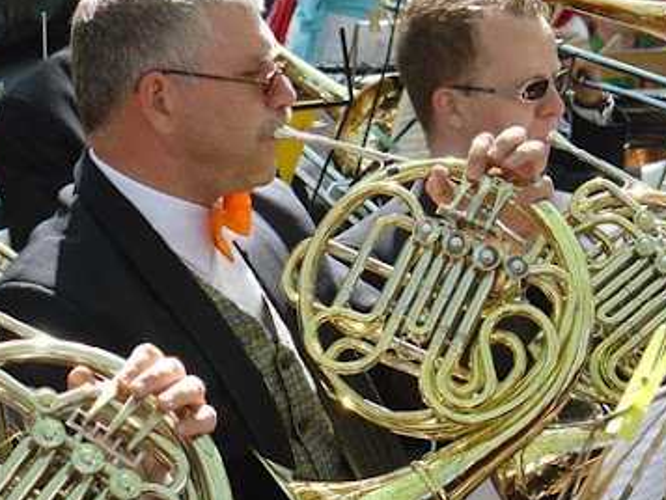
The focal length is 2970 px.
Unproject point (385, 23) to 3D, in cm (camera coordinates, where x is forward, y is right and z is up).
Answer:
(890, 16, 68)

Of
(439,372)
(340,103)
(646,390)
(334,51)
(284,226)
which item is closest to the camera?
(646,390)

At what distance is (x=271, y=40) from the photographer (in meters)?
4.92

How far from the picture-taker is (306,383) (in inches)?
189

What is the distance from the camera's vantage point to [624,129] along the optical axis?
798cm

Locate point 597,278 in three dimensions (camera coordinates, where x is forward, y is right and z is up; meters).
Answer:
(4.84, 0.43, -0.05)

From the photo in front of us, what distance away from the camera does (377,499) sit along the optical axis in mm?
4308

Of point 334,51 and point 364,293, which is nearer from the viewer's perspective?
point 364,293

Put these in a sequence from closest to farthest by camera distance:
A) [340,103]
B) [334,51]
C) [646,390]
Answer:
[646,390] < [340,103] < [334,51]

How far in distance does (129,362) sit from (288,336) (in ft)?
3.77

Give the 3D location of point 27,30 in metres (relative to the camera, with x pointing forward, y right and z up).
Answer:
(14.95, -1.54, 1.10)

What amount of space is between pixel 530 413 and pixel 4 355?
0.86 m

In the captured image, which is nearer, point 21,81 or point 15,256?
point 15,256

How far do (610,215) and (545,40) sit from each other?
0.88 meters

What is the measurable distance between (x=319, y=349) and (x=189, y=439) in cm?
73

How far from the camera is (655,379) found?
289cm

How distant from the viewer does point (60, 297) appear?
4.47m

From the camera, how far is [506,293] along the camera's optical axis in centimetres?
445

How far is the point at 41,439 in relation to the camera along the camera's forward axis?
3623mm

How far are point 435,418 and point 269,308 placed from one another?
562 mm

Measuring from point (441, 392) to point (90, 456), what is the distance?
85 cm

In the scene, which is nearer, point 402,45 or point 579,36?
point 402,45

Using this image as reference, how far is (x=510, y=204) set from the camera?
176 inches
